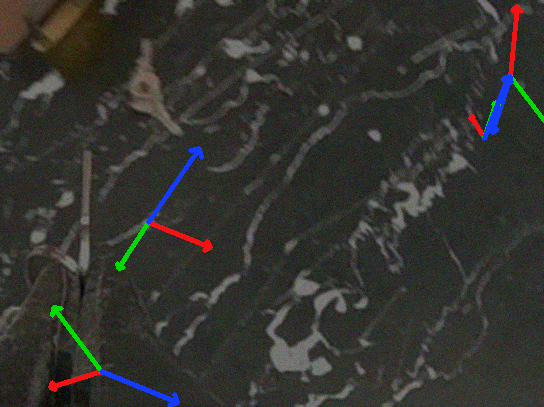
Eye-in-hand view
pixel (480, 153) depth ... 16 in
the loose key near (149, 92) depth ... 18 in
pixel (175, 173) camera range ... 17 in
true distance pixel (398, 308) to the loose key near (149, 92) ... 6 in
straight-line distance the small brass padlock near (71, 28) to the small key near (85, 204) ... 3 in
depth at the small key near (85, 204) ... 17 in
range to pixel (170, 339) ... 16 in
